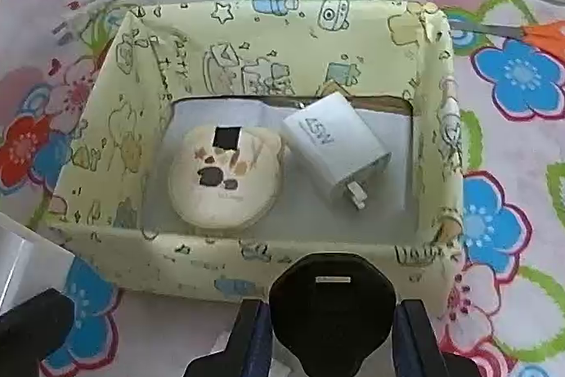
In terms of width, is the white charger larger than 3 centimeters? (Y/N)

Y

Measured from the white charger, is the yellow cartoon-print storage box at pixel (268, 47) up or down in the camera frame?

up

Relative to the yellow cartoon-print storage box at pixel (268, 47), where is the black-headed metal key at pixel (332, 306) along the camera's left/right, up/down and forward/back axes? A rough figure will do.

right 4 centimeters / down 12 centimeters / back 19 centimeters

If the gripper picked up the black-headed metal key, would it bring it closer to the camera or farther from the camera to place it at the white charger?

farther

